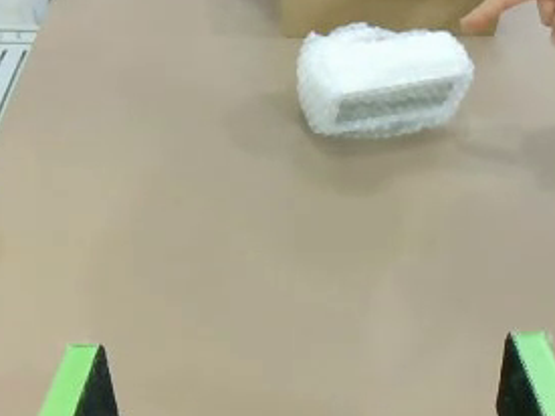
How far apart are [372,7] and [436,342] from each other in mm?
378

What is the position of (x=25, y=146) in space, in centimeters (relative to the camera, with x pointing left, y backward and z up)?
(23.0, -64.3, 5.4)

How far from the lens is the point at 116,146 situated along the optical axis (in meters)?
0.65

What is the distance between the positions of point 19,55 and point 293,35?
0.41 m

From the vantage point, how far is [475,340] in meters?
0.53

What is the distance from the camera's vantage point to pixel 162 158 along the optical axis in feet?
2.10

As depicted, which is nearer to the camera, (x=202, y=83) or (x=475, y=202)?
(x=475, y=202)

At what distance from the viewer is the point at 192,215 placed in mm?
599

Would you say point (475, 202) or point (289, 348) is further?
point (475, 202)

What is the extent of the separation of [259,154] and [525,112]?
0.895 feet

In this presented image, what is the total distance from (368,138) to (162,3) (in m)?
0.30

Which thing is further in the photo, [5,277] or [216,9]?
[216,9]

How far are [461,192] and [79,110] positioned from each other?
360 mm

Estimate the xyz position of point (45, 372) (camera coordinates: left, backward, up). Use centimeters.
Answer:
(16.3, -49.4, -11.7)

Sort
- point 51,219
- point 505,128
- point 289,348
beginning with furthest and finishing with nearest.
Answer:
1. point 505,128
2. point 51,219
3. point 289,348

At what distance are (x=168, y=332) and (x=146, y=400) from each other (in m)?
0.06

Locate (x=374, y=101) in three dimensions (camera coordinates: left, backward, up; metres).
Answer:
(-0.083, -0.619, 0.090)

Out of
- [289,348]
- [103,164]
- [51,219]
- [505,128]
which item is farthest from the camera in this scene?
[505,128]

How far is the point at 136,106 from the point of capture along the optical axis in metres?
0.68

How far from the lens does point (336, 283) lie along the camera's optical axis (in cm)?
55.8

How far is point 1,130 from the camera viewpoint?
654mm

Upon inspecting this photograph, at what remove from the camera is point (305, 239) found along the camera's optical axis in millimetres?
585

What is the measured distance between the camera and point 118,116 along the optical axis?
0.68m
